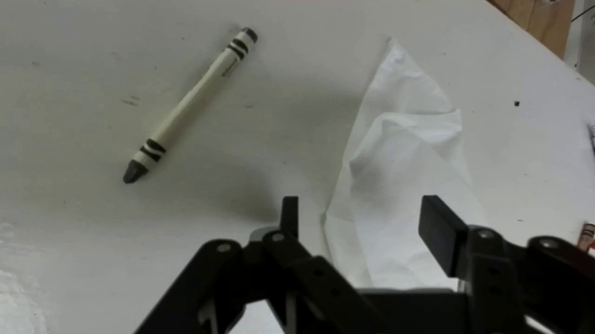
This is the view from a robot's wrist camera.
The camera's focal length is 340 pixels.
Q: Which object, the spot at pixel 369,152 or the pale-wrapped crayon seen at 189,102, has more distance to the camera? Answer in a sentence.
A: Of the spot at pixel 369,152 and the pale-wrapped crayon seen at 189,102, the more distant from the viewpoint is the spot at pixel 369,152.
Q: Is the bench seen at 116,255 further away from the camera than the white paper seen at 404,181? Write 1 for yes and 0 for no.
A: 0
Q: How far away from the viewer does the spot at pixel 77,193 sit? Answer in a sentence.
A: The picture puts the spot at pixel 77,193 at a depth of 13.6 cm.
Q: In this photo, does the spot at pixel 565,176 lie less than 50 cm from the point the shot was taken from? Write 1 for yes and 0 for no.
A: 1
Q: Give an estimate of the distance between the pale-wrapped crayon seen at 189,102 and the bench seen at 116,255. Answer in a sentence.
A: The pale-wrapped crayon seen at 189,102 and the bench seen at 116,255 sit about 7.3 cm from each other.
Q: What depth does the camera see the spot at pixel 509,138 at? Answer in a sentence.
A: From where the picture was taken, the spot at pixel 509,138 is about 26.6 cm away.
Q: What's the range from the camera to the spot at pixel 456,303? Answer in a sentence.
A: The depth at the spot at pixel 456,303 is 9.1 cm.
